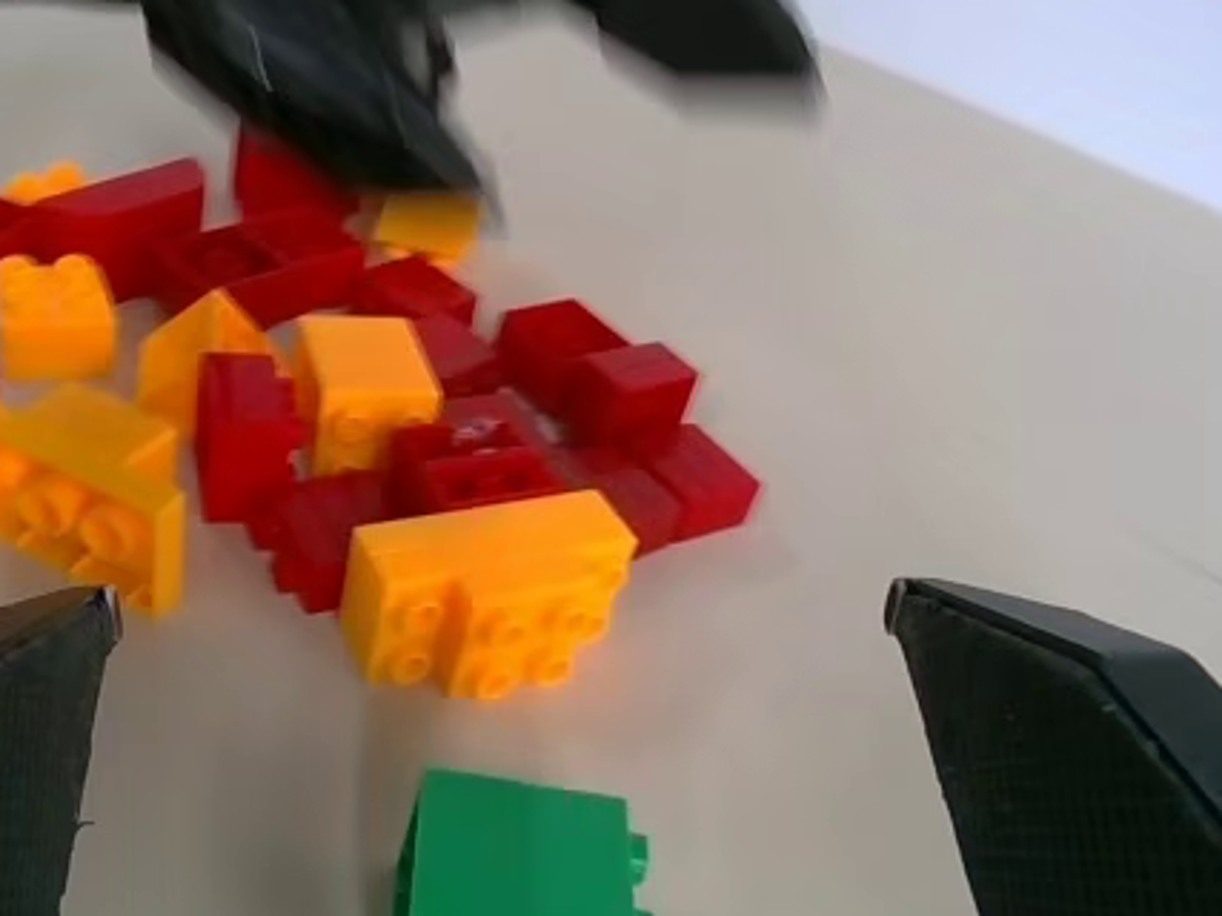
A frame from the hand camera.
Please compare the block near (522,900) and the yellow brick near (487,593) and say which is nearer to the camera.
block
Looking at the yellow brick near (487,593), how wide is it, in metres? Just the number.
0.041
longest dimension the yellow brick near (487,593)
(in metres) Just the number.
0.064
